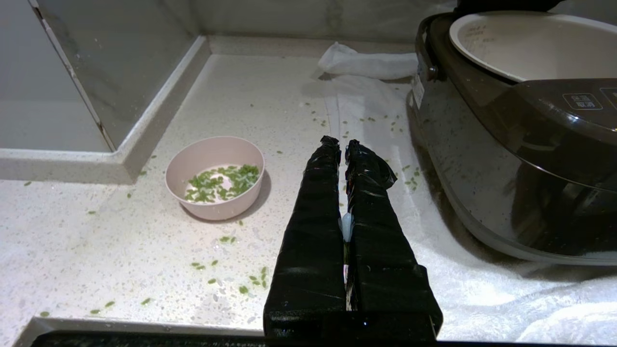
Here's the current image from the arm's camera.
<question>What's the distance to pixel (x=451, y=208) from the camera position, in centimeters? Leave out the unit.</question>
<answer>40.1</answer>
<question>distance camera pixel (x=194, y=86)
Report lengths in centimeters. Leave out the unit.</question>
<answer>61.1</answer>
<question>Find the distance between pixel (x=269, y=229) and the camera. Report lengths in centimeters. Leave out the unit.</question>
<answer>37.9</answer>
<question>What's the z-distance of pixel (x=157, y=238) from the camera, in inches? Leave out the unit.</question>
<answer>14.4</answer>
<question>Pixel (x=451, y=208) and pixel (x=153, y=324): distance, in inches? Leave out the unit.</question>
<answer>14.3</answer>
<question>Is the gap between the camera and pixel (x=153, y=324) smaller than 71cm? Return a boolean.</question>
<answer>true</answer>
